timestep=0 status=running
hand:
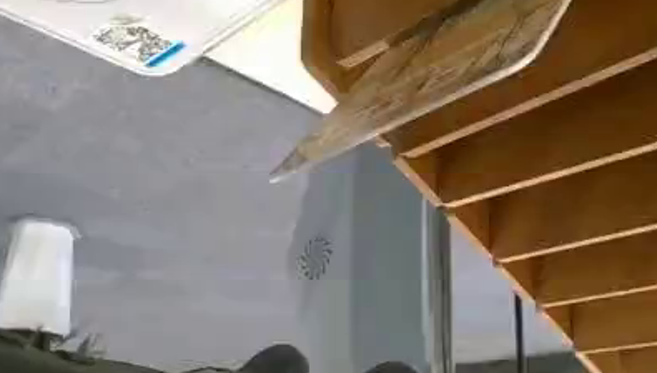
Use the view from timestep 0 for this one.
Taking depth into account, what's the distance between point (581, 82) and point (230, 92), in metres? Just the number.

1.80

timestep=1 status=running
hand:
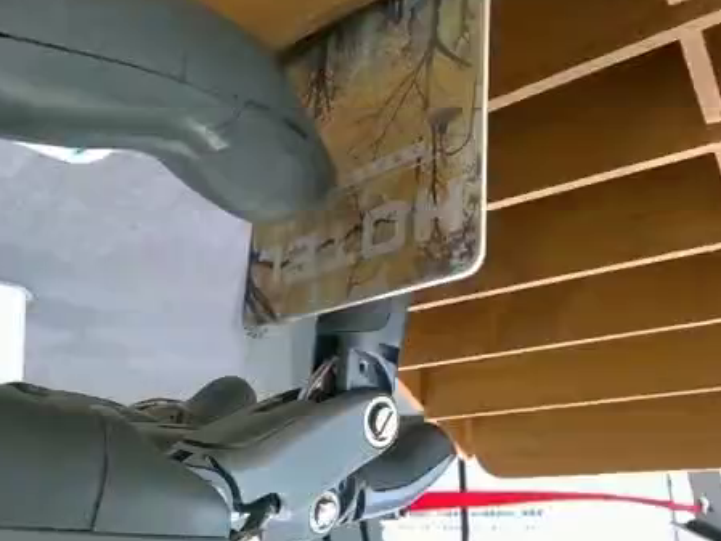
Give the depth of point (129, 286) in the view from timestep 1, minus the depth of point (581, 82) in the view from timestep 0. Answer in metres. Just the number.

2.67

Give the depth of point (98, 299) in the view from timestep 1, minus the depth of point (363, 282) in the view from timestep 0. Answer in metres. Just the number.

1.63

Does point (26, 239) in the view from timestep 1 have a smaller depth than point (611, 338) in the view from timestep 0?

no

